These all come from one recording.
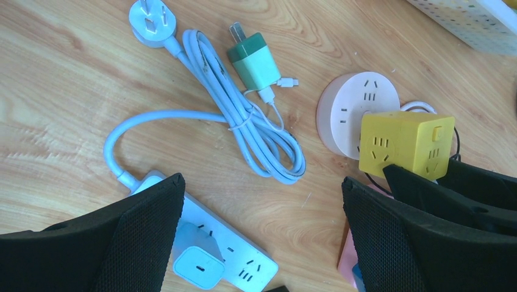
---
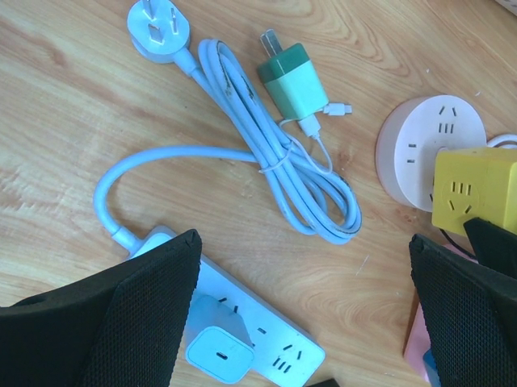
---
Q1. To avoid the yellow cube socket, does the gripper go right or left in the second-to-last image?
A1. left

